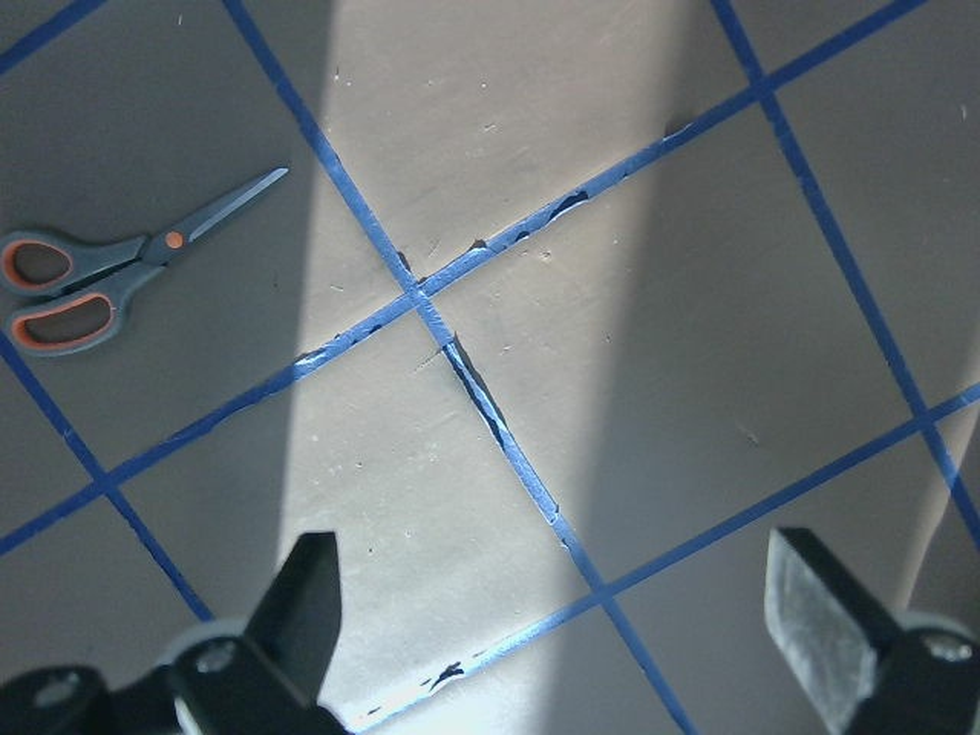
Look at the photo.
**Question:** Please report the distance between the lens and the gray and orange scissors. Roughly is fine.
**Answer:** It's roughly 42 centimeters from the lens.

